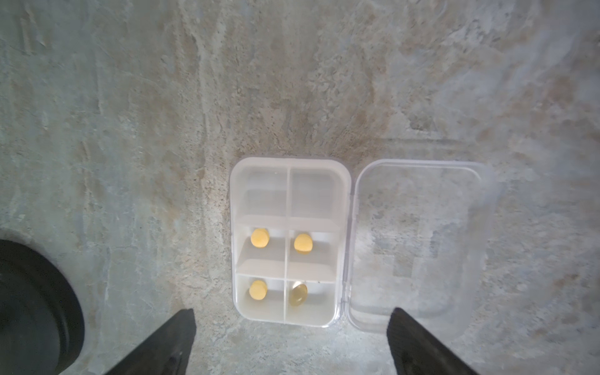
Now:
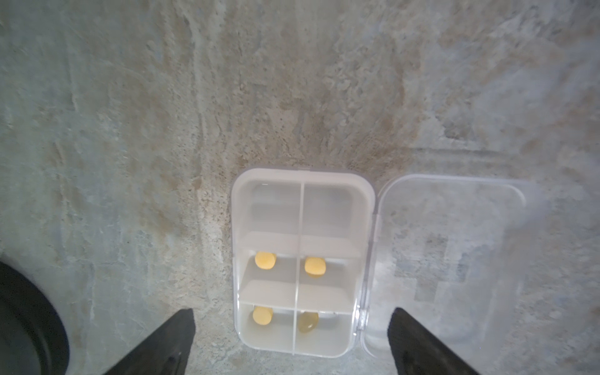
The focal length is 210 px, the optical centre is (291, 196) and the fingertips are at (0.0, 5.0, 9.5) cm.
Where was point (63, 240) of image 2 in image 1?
[84, 227]
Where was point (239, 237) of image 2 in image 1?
[237, 217]
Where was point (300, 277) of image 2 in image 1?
[290, 254]
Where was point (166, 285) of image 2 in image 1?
[173, 266]
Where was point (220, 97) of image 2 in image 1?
[221, 100]
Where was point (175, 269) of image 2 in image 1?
[181, 251]
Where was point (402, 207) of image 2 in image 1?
[378, 190]
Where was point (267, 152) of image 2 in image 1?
[260, 145]
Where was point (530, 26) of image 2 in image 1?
[474, 36]
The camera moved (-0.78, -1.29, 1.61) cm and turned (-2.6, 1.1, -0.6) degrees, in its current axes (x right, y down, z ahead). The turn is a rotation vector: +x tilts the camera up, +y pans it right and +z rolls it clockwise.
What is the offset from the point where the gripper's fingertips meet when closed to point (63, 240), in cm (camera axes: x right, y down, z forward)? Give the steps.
Same point in image 1: (84, 227)
Lens distortion: small
Without the rotation = (84, 227) rotated by (2.6, -1.1, 0.6) degrees = (77, 216)
Disparity in y = 216 - 240 = -24 px
Pixels from centre = 216 - 196 = 20 px
Depth = (focal length * move down - pixels from centre * move ahead) / disparity = (210 * (-1.29) - 20 * 1.61) / (-24) = (-270.9 - 32.2) / (-24) = -303.1 / (-24) = 12.6 cm
Right of the camera: about -13.7 cm
Down from the camera: about 2.4 cm
Offset = (right, down, depth) - fingertips = (-13.7, 2.4, 12.6) - (0.0, 5.0, 9.5) = (-13.7, -2.6, 3.1) cm
Would the fingertips close on that exact spot? no
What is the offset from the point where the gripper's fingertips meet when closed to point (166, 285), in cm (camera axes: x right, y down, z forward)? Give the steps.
Same point in image 1: (173, 266)
Lens distortion: small
Without the rotation = (173, 266) rotated by (2.6, -1.1, 0.6) degrees = (169, 255)
Disparity in y = 255 - 285 = -30 px
Pixels from centre = 255 - 196 = 59 px
Depth = (focal length * move down - pixels from centre * move ahead) / disparity = (210 * (-1.29) - 59 * 1.61) / (-30) = (-270.9 - 94.99) / (-30) = -365.89 / (-30) = 12.2 cm
Right of the camera: about -7.2 cm
Down from the camera: about 4.8 cm
Offset = (right, down, depth) - fingertips = (-7.2, 4.8, 12.2) - (0.0, 5.0, 9.5) = (-7.2, -0.2, 2.7) cm
Would the fingertips close on that exact spot? no
